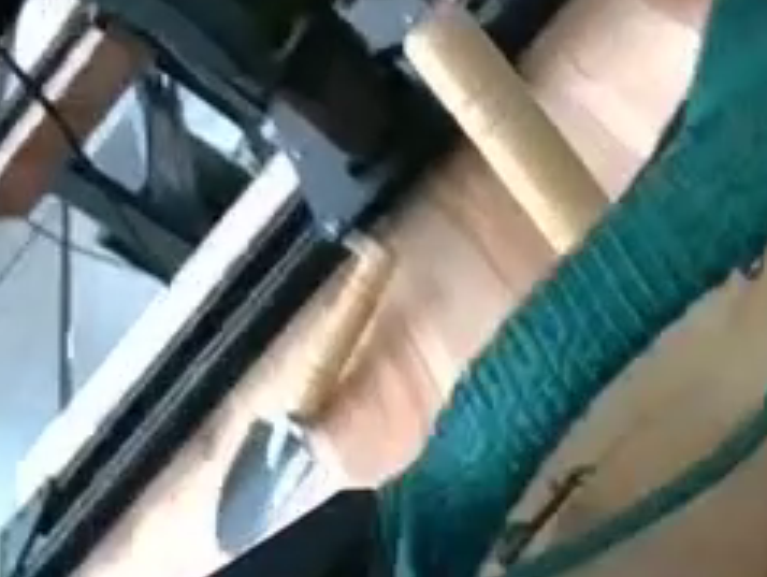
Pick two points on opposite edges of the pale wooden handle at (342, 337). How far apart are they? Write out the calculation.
Real size ≈ 9.4 cm
Endpoints: (308, 420), (378, 250)
Size in the image = √((378 - 308)² + (420 - 250)²) = 184 px
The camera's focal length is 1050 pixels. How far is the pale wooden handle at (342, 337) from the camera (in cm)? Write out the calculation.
Depth = focal length · real size / size in the image = 1050 · 9.4 / 184 = 53.6 cm
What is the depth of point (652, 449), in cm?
23.3
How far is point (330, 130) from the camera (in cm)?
57.5
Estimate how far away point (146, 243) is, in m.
1.808
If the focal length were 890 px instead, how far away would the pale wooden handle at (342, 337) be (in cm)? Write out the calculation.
Depth = focal length · real size / size in the image = 890 · 9.4 / 184 = 45.5 cm
